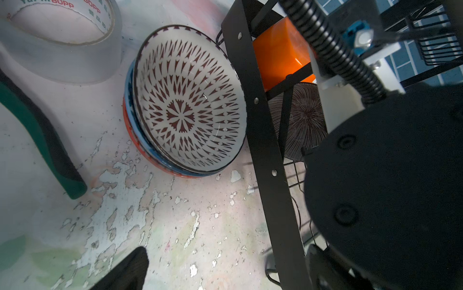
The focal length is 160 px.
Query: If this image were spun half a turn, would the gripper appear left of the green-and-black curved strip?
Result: yes
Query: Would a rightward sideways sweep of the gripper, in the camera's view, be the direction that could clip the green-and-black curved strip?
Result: no
